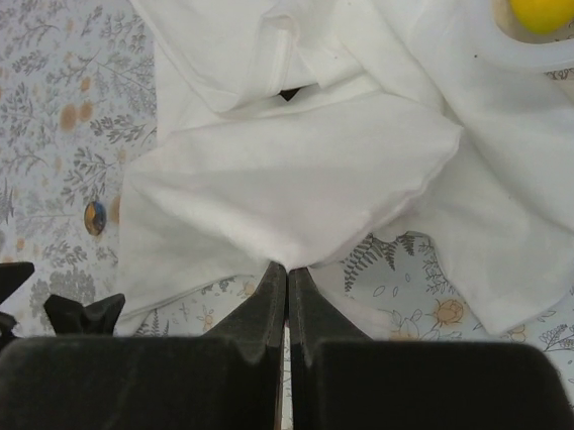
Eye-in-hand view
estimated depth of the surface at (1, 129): 0.655 metres
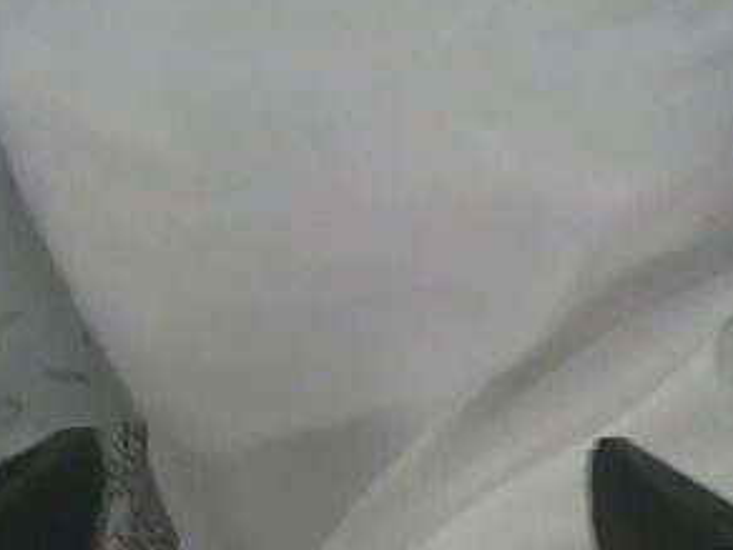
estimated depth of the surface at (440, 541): 0.235 metres
